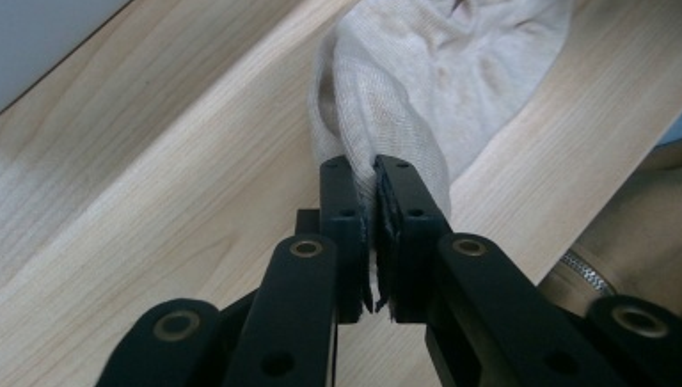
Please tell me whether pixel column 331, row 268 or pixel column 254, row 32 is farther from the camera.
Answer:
My answer is pixel column 254, row 32.
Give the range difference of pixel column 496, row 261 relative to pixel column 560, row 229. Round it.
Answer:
Around -5 inches, I think.
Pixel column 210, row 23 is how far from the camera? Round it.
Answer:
It's 6 inches away.
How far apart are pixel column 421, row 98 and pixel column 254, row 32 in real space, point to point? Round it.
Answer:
My estimate is 3 inches.
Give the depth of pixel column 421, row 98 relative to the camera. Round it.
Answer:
It's about 7 inches away.
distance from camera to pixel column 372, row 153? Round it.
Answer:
Approximately 5 inches.
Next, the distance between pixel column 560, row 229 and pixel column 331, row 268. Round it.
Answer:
The distance is about 7 inches.
